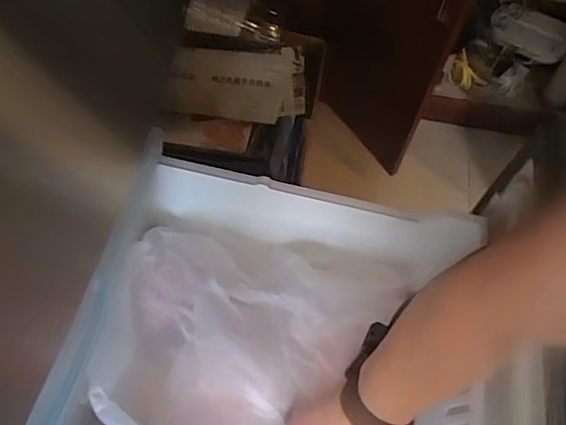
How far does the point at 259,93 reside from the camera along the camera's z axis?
76.4 cm

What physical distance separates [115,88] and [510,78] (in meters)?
1.077

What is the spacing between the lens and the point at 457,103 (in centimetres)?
140.1

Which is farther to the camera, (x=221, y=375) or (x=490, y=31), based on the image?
(x=490, y=31)

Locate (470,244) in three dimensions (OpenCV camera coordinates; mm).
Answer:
(176, 30, 459)

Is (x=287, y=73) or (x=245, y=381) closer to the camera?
(x=245, y=381)

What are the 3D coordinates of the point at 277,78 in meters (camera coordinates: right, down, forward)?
(-0.009, -0.212, 0.775)

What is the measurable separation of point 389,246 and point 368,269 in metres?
0.049

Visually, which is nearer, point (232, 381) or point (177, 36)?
point (232, 381)

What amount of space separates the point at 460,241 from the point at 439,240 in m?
0.019

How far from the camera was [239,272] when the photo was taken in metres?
0.483

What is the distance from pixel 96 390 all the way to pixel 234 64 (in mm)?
534

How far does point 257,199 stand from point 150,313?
6.16 inches

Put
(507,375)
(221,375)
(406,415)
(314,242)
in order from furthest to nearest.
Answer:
(314,242), (221,375), (406,415), (507,375)

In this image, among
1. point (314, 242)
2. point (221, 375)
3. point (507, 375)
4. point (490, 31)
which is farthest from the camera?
point (490, 31)

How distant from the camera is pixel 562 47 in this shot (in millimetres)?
1289

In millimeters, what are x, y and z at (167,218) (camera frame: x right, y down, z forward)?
(-127, 7, 537)

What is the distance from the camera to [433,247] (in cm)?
47.1

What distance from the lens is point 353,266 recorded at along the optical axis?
0.529 m

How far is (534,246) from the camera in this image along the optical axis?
0.281m

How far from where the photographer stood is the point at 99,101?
0.746 metres

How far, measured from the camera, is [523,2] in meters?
1.257

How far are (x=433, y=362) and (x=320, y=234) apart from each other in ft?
0.584
